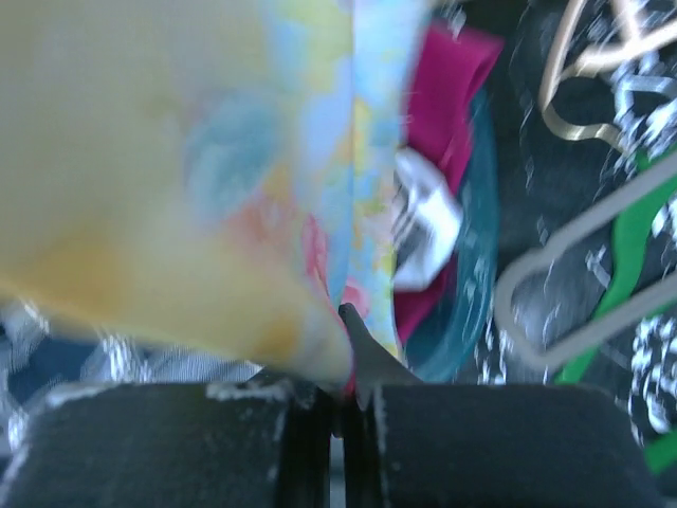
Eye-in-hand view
Operator: Depth of the spot at pixel (418, 255) from the viewer?
Robot: About 22.4 centimetres
Operator: The spot at pixel (424, 392) is how far from the spot at pixel (408, 126)?
Robot: About 19.4 centimetres
Operator: Give the depth of the spot at pixel (408, 126) relative to the camera.
Robot: About 21.2 centimetres
Operator: Taking the spot at pixel (123, 350) as the reference, how far behind it is the spot at pixel (498, 294) in depth?
Robot: About 7.3 centimetres
Operator: What is the depth value of the spot at pixel (424, 392)?
Robot: About 3.7 centimetres
Operator: Let me know the depth of the spot at pixel (592, 140).
Robot: About 27.4 centimetres
Operator: Report the point-to-point distance between the spot at pixel (12, 379) and the spot at pixel (123, 350).
Robot: About 9.9 centimetres
